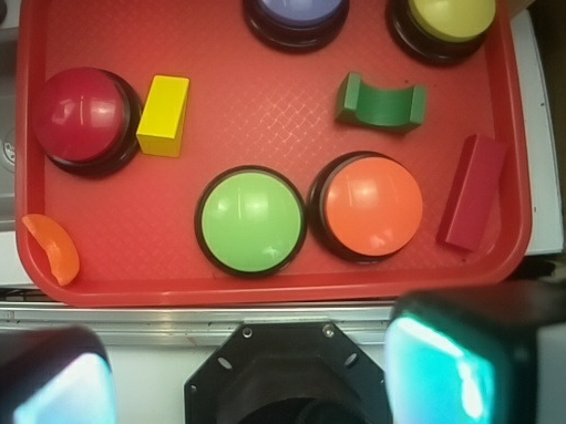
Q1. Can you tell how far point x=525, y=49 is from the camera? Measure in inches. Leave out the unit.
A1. 12.8

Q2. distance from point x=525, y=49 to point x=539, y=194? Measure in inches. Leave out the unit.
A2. 5.2

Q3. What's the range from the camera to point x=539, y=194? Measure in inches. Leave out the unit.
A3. 12.5

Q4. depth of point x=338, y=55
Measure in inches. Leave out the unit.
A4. 12.0

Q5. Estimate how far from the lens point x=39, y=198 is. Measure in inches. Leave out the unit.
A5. 10.5

